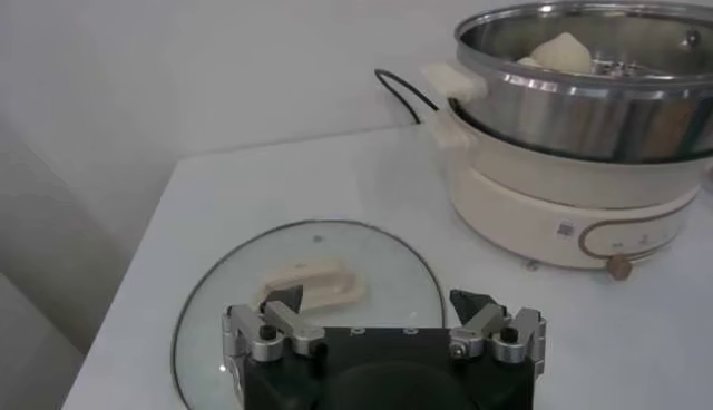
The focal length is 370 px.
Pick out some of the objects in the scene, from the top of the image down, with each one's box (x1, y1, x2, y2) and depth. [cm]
metal steamer pot: [451, 1, 713, 164]; 28.4 cm
white electric cooker: [428, 110, 703, 280]; 37.4 cm
glass pot lid: [172, 221, 445, 410]; 40.2 cm

